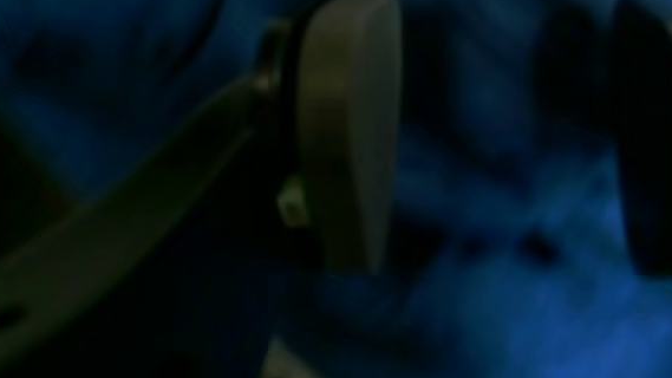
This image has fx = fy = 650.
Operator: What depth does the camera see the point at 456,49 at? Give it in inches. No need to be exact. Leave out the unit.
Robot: 6
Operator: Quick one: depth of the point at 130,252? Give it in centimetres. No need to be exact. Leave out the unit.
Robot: 7
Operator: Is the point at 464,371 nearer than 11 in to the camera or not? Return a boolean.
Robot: True
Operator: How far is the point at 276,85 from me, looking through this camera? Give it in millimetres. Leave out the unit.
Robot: 90
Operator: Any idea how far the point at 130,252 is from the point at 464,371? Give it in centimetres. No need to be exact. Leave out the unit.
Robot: 13
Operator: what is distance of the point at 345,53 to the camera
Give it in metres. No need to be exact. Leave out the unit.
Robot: 0.09
